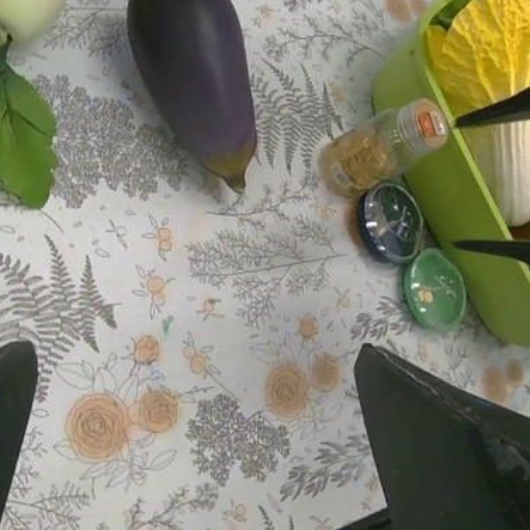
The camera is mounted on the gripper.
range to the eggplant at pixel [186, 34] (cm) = 34.2
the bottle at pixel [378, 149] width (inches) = 1.9
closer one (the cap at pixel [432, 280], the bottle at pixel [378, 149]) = bottle
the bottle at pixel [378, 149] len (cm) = 10.2
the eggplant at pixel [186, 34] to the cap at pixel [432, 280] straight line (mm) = 309
